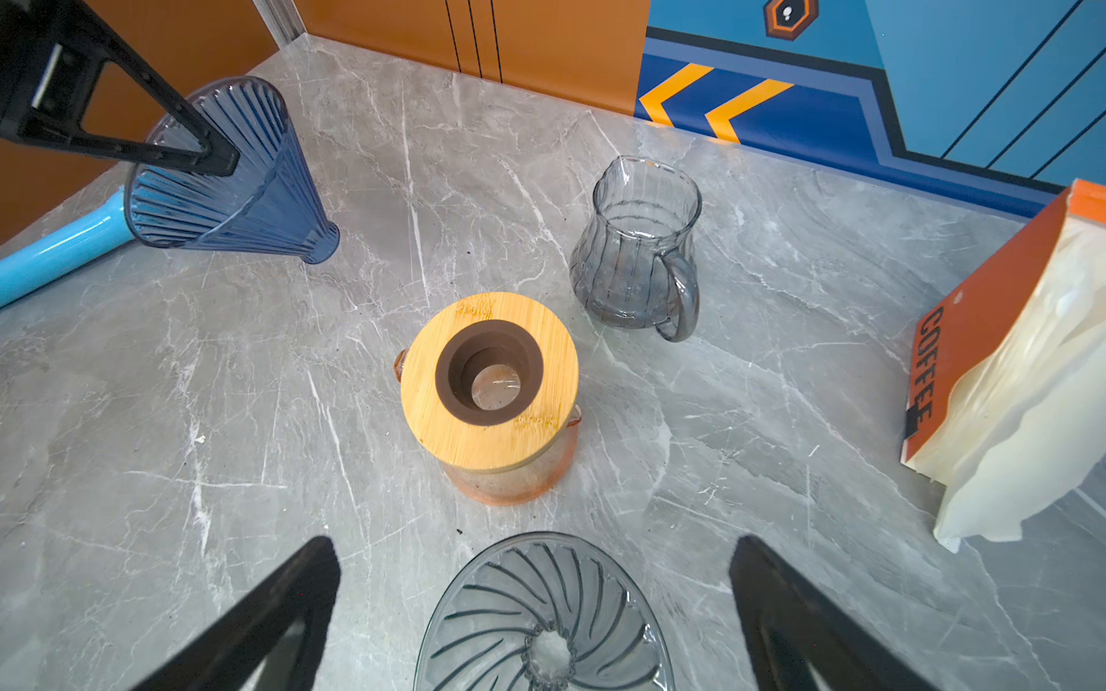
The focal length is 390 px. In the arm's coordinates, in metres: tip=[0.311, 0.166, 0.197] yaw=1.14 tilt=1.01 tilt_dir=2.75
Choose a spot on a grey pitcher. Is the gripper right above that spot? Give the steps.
Grey pitcher: at (635, 284)
Spot straight below the gripper: (551, 570)
Error right in the picture ≈ 0.067 m
Error up in the picture ≈ 0.177 m
Picture right, in the arm's axes = (cos(yaw), sin(yaw)) = (cos(1.14), sin(1.14)) = (0.418, 0.909)
Picture up, in the arm's axes = (-sin(yaw), cos(yaw)) = (-0.909, 0.418)
Move = error right × picture right + error up × picture up = 0.067 × (0.418, 0.909) + 0.177 × (-0.909, 0.418) = (-0.133, 0.135) m
Target = tip + move = (0.311, 0.166) + (-0.133, 0.135) = (0.178, 0.301) m
Length of the move = √((-0.133)² + 0.135²) = 0.190 m
Lined up (within 0.02 m)? 0.190 ≥ 0.02, so no
